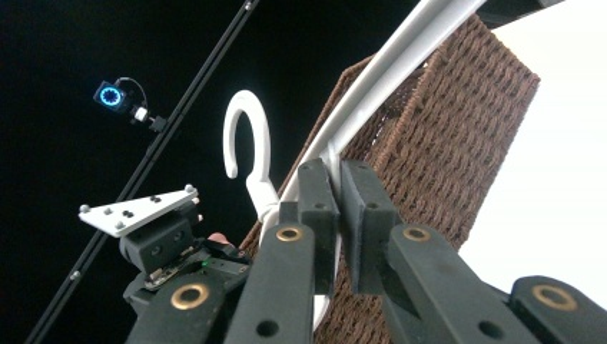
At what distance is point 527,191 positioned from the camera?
0.888ft

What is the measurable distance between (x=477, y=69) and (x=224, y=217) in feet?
3.138

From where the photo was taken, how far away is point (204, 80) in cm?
102.4

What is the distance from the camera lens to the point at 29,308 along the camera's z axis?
3.118ft

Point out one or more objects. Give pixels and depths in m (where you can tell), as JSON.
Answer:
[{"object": "white bar", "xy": [325, 162], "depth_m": 0.120}, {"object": "hook", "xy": [262, 141]}]

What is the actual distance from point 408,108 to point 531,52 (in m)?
0.202

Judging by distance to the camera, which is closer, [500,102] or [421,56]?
[421,56]

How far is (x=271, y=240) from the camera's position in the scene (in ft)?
0.227

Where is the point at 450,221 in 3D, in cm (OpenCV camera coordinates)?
(14.1, 4.6, 29.5)

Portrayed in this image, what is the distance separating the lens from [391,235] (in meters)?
0.071

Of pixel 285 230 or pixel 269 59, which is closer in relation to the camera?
pixel 285 230

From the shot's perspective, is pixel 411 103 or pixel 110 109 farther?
pixel 110 109

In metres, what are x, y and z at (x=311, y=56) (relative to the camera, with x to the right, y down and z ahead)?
(0.034, -0.425, 1.136)

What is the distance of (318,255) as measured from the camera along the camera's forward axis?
80mm

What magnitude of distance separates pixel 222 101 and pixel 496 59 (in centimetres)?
89.6

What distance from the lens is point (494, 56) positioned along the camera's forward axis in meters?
0.298

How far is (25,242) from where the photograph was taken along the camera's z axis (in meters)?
0.936

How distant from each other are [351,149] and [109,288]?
0.954 m
